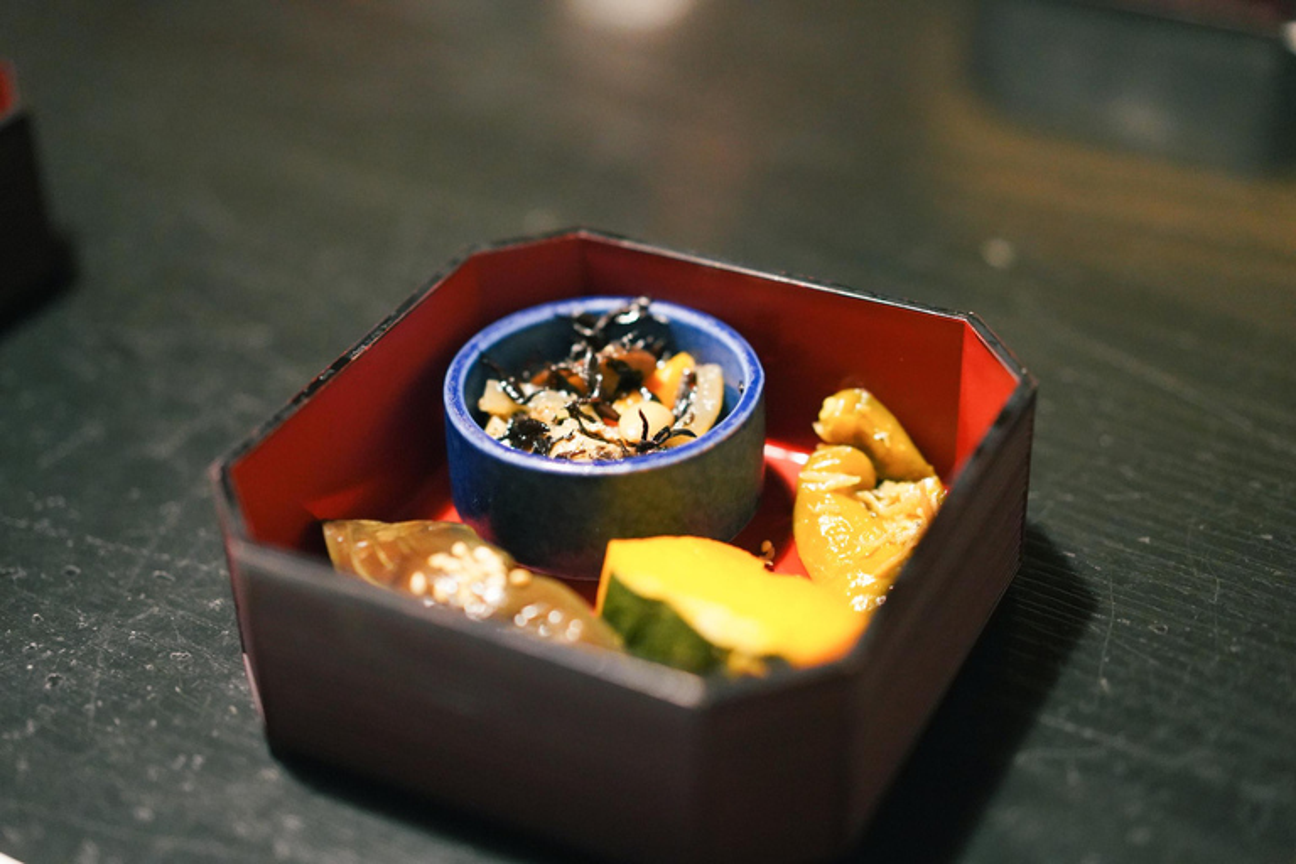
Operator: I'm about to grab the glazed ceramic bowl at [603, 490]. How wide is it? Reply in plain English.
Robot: The real-world width of the glazed ceramic bowl at [603, 490] is close to 5.5 cm.
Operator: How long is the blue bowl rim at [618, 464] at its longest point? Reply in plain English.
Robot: Physically, the blue bowl rim at [618, 464] is about 5.9 cm in length.
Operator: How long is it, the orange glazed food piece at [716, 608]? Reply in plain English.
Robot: The maximum extent of the orange glazed food piece at [716, 608] is roughly 4.2 cm.
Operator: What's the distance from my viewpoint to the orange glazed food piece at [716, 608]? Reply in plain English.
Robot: The range from the camera to the orange glazed food piece at [716, 608] is 32.2 cm.
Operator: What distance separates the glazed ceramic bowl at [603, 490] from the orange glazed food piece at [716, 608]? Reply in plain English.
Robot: In the real scene, the glazed ceramic bowl at [603, 490] and the orange glazed food piece at [716, 608] are separated by 3.8 cm, point to point.
